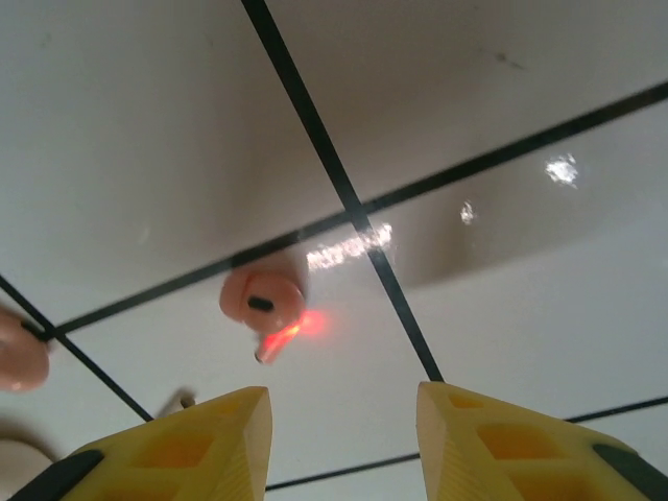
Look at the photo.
Query: Taking 4 cm as the threshold, is the surface at <286, 25> beyond it from the camera? Answer in JSON.
Result: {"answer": true}
Query: So how far is the surface at <247, 147> from the surface at <47, 228>, in cm? No need to be exact. Answer in JSON.
Result: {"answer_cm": 6}
Query: What's the 3D distance the surface at <602, 134> to the surface at <650, 291>, in cm? No need to be exact. Answer in JSON.
Result: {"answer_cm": 5}
Query: Give me the depth of the surface at <247, 147>. Use cm. No need to be exact. Answer in JSON.
Result: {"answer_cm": 9}
Query: Is the surface at <398, 92> more remote from the camera than the surface at <47, 228>? Answer in JSON.
Result: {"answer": false}
Query: I'd like the distance from the camera to the surface at <364, 350>. Use cm. No need to be exact. Answer in JSON.
Result: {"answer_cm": 12}
Query: Determine the distance from the surface at <364, 350> to the surface at <398, 92>. Use cm. No need to be exact. Answer in JSON.
Result: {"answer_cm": 7}
Query: Quick one: depth of the surface at <650, 291>, in cm? No need to be exact. Answer in JSON.
Result: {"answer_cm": 11}
